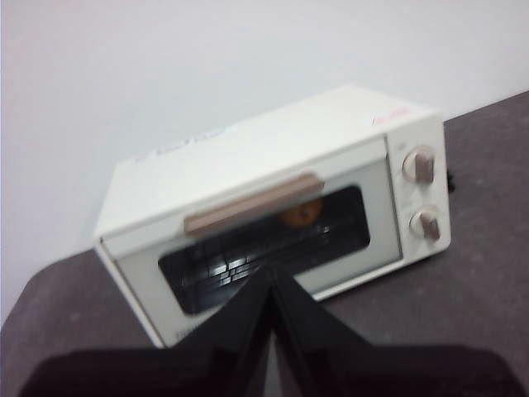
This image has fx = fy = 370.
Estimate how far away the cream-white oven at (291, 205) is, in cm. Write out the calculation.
True size: about 35.5 cm
Endpoints: (107, 267), (444, 155)
Size in the image = sqrt((444 - 107)^2 + (267 - 155)^2) = 355 px
Depth = focal length * true size / size in the image = 370 * 35.5 / 355 = 37.0 cm
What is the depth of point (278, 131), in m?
0.451
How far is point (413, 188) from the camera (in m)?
0.406
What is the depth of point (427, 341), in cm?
38.7
